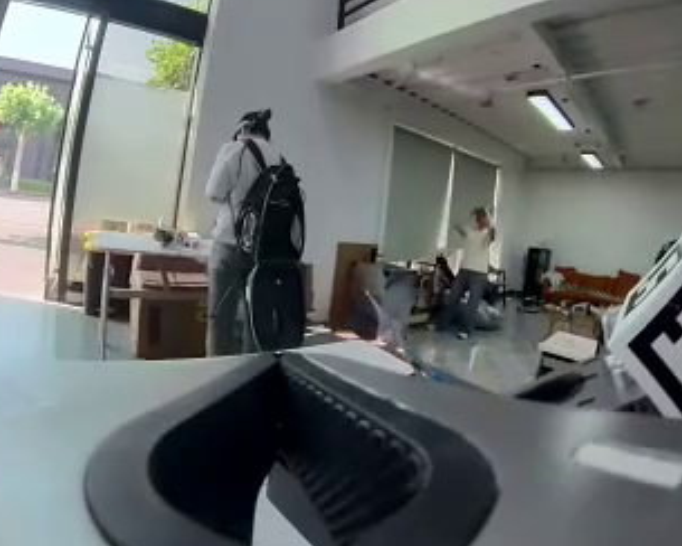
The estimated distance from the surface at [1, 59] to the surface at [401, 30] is 11.1 ft.
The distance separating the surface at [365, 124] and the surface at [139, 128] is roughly 8.3 ft.
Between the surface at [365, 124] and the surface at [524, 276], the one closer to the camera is the surface at [365, 124].
